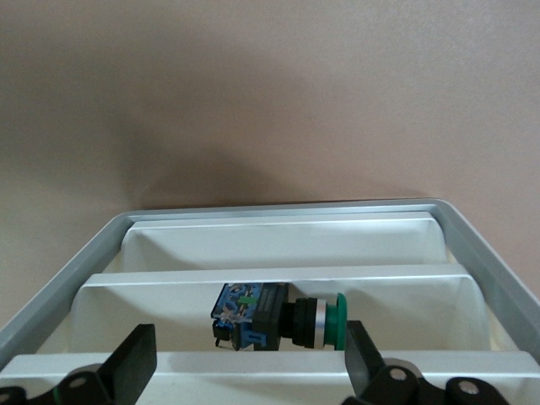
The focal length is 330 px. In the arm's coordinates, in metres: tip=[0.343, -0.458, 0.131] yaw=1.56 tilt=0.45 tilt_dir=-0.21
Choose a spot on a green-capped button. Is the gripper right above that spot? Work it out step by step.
Green-capped button: at (278, 315)
Going straight down, the gripper lands at: (252, 329)
Gap right in the image ≈ 0.012 m
Gap up in the image ≈ -0.012 m, after correcting for the viewing angle (in raw pixels, the point is above the landing spot)
Image right, in the arm's axes = (cos(yaw), sin(yaw)) = (cos(1.56), sin(1.56)) = (0.011, 1.000)
Image up, in the arm's axes = (-sin(yaw), cos(yaw)) = (-1.000, 0.011)
Move = gap right × image right + gap up × image up = 0.012 × (0.011, 1.000) + (-0.012) × (-1.000, 0.011) = (0.012, 0.012) m
New position = tip + move = (0.343, -0.458) + (0.012, 0.012) = (0.355, -0.446) m
Distance to move = √(0.012² + 0.012²) = 0.017 m
Lined up (within 0.02 m)? 0.017 < 0.02, so yes
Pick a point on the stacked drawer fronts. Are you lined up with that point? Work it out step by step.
Stacked drawer fronts: at (278, 245)
Going straight down, the gripper lands at: (252, 329)
Gap right in the image ≈ 0.005 m
Gap up in the image ≈ -0.027 m, after correcting for the viewing angle (in raw pixels, the point is above the landing spot)
Image right, in the arm's axes = (cos(yaw), sin(yaw)) = (cos(1.56), sin(1.56)) = (0.011, 1.000)
Image up, in the arm's axes = (-sin(yaw), cos(yaw)) = (-1.000, 0.011)
Move = gap right × image right + gap up × image up = 0.005 × (0.011, 1.000) + (-0.027) × (-1.000, 0.011) = (0.027, 0.005) m
New position = tip + move = (0.343, -0.458) + (0.027, 0.005) = (0.370, -0.453) m
Distance to move = √(0.027² + 0.005²) = 0.027 m
Lined up (within 0.02 m)? 0.027 ≥ 0.02, so no
